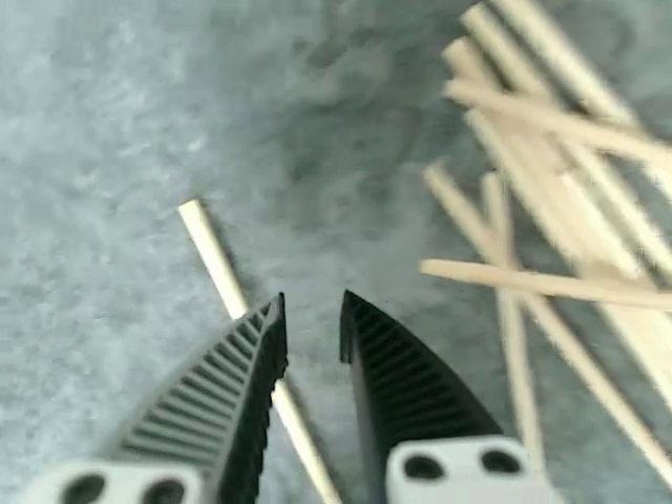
Could you figure out which of the point at (183, 399) and the point at (592, 122) is farther away?
=> The point at (592, 122)
Could you figure out which of the point at (608, 66) and the point at (338, 363) is farther away?
=> The point at (338, 363)
How far does the point at (608, 66) sit from the point at (322, 106), in cm?
=> 8.1 cm
Distance of the point at (183, 399) relative to the point at (432, 131), in cm?
=> 9.8 cm
